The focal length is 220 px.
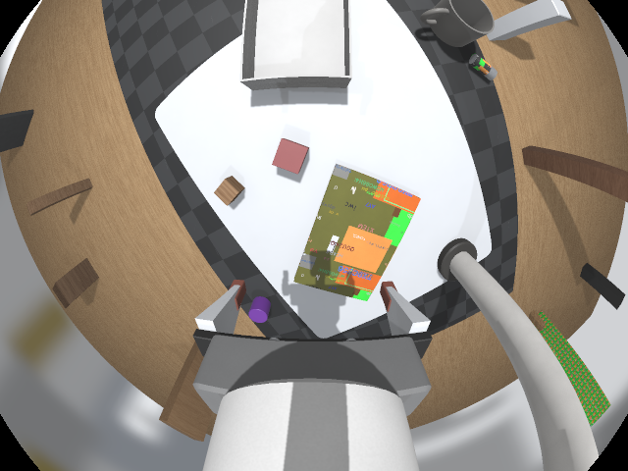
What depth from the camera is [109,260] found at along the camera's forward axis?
4.417 feet

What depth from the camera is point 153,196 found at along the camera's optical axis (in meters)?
1.129

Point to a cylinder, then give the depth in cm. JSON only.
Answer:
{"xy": [259, 309], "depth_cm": 40.1}

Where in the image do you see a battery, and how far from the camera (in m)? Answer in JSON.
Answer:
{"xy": [483, 67], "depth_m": 0.223}

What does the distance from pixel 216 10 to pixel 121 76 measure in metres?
0.231

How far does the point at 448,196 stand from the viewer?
0.343 metres

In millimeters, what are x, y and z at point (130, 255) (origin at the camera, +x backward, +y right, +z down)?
(-1312, -1397, 154)

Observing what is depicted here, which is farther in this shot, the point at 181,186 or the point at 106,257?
the point at 106,257

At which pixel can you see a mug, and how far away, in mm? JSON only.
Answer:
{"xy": [454, 30], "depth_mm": 188}

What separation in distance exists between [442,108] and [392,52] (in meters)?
0.120

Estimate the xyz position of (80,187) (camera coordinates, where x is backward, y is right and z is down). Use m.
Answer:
(-0.968, -1.688, -0.345)

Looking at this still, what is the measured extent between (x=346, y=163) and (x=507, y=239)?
408mm

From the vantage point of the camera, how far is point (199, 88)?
0.277 metres

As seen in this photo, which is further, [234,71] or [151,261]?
[151,261]

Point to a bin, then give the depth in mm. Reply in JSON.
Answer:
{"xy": [296, 44], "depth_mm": 250}

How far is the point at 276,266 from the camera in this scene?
405mm

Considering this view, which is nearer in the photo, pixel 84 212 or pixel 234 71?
pixel 234 71

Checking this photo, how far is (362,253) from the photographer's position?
0.378 meters

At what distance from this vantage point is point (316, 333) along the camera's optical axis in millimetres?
476

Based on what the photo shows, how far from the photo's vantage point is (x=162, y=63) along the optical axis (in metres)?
0.249

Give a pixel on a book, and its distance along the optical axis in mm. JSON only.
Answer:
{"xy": [354, 234], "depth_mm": 363}

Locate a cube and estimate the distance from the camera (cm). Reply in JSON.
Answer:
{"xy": [290, 155], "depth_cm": 28.9}

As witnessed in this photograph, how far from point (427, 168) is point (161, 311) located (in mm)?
2055
